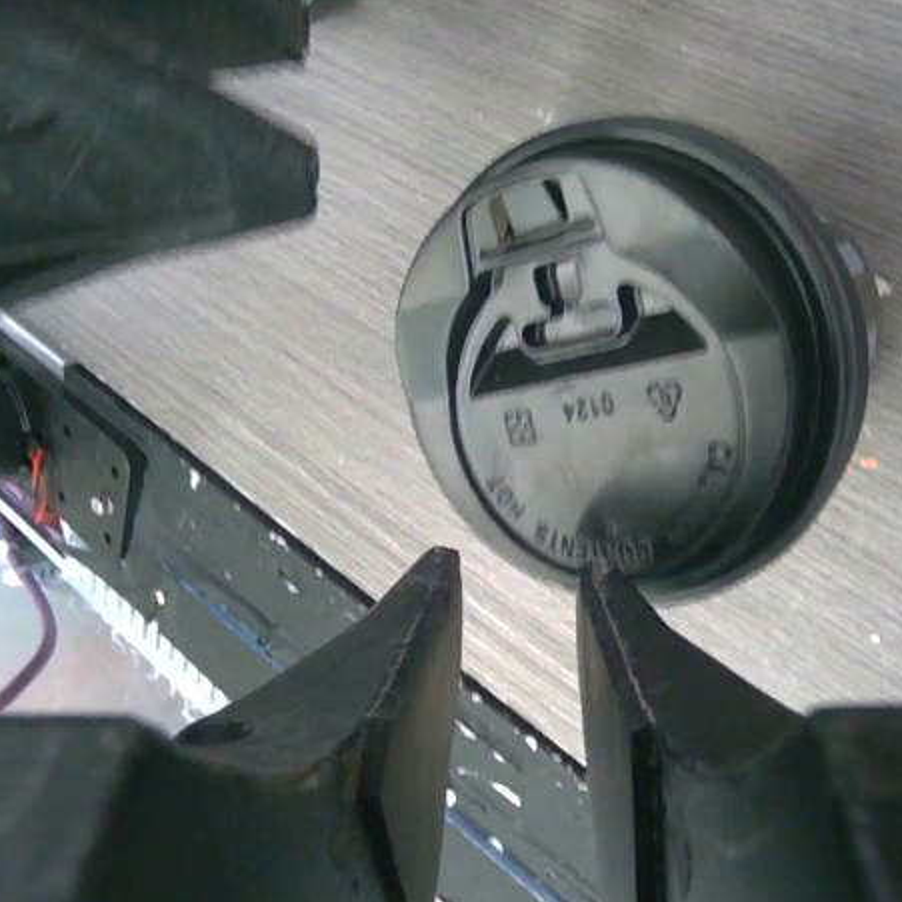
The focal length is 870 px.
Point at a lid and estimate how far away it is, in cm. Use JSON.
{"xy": [635, 325], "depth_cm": 14.1}
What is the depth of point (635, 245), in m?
0.137
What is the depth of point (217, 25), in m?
0.144
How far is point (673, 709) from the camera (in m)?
0.082
